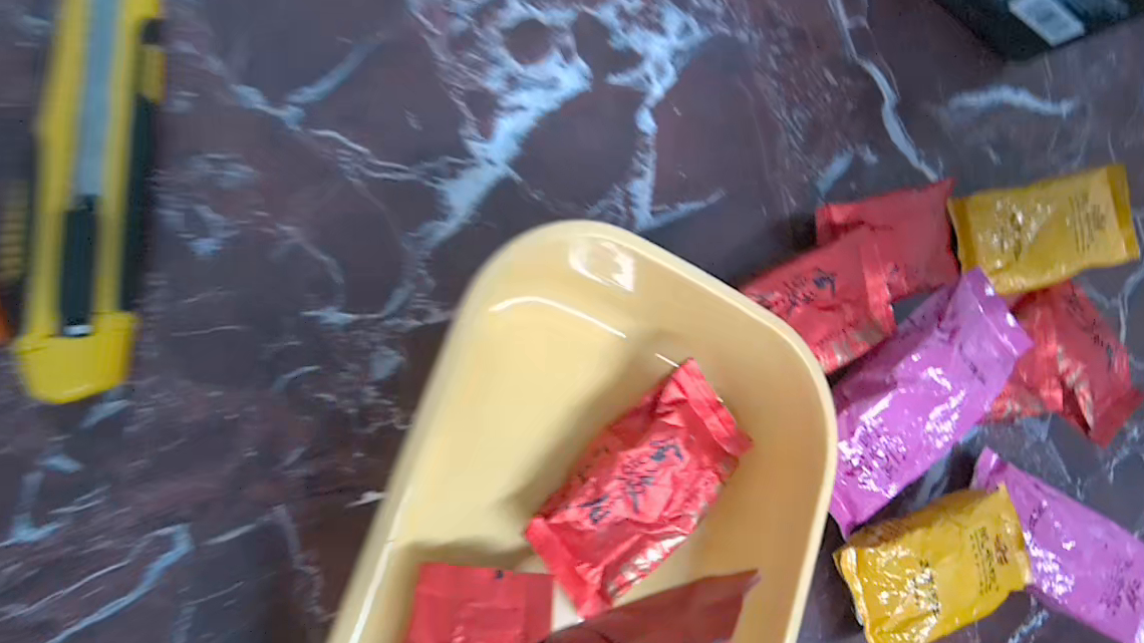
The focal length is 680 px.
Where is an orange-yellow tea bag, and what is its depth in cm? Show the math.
Location: (1049, 230)
Edges: (1035, 182), (1056, 282)
Size in the image = √((1056 - 1035)² + (282 - 182)²) = 102 px
Actual size ≈ 5.6 cm
Distance = focal length × actual size / size in the image = 680 × 5.6 / 102 = 37.3 cm
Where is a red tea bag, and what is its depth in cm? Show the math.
Location: (613, 523)
Edges: (553, 576), (724, 405)
Size in the image = √((724 - 553)² + (576 - 405)²) = 242 px
Actual size ≈ 9.9 cm
Distance = focal length × actual size / size in the image = 680 × 9.9 / 242 = 27.8 cm
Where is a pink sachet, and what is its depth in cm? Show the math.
Location: (921, 389)
Edges: (868, 355), (954, 445)
Size in the image = √((954 - 868)² + (445 - 355)²) = 124 px
Actual size ≈ 6.0 cm
Distance = focal length × actual size / size in the image = 680 × 6.0 / 124 = 32.9 cm
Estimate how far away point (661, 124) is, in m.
0.330
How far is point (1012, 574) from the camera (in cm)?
35.8
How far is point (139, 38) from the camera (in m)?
0.229
